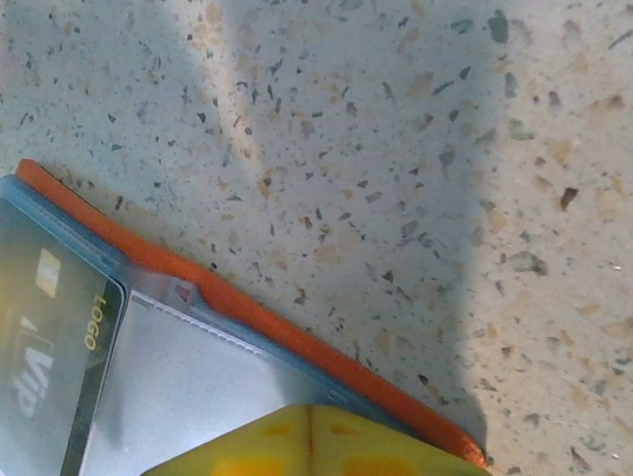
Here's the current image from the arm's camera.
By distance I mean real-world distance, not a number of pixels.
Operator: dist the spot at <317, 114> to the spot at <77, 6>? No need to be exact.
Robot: 80 millimetres
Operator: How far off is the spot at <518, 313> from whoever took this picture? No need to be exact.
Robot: 78 millimetres
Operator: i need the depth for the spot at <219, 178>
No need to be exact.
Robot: 105 millimetres
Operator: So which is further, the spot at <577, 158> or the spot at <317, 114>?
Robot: the spot at <317, 114>
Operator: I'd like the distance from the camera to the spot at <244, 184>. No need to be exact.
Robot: 102 millimetres
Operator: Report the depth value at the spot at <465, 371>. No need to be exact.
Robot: 83 millimetres
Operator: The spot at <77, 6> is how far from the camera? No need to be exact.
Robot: 123 millimetres
